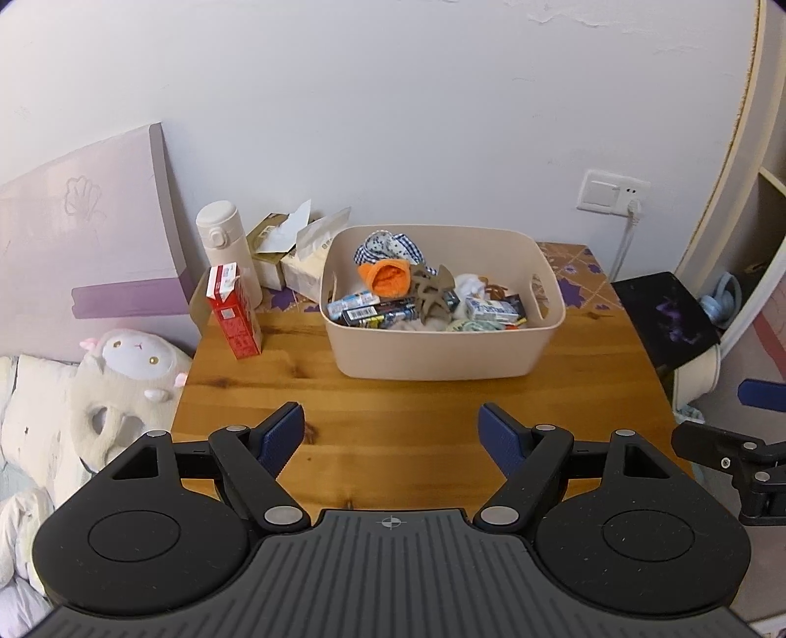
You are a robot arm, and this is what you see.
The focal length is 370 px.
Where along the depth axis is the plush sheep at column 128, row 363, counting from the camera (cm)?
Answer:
Roughly 52.7 cm
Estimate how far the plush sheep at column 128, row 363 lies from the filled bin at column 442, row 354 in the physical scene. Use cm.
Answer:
Roughly 53.7 cm
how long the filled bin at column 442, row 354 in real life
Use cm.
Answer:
Roughly 30.1 cm
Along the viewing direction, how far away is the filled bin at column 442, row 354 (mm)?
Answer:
Roughly 409 mm
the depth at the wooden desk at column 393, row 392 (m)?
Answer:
Roughly 0.466 m
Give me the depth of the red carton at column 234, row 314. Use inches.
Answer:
Roughly 17.1 in
